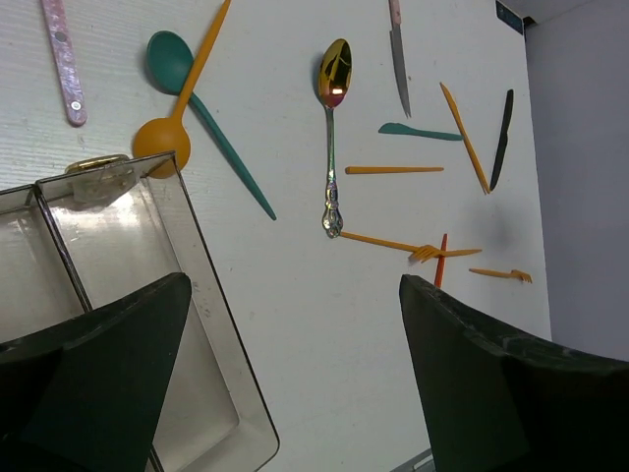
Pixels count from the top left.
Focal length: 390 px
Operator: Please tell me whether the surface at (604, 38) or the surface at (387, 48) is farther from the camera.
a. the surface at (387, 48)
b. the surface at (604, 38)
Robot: b
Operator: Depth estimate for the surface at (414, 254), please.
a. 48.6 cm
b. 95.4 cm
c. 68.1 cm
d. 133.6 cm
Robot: a
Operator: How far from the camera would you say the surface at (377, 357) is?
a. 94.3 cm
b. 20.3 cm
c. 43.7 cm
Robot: c
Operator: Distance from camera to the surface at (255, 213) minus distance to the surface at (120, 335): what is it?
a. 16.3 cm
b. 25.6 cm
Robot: b
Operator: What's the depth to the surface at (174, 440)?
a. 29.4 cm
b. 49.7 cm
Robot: a
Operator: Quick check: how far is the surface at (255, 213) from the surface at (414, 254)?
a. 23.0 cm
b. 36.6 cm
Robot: a
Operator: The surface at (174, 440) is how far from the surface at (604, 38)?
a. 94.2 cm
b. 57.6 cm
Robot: a
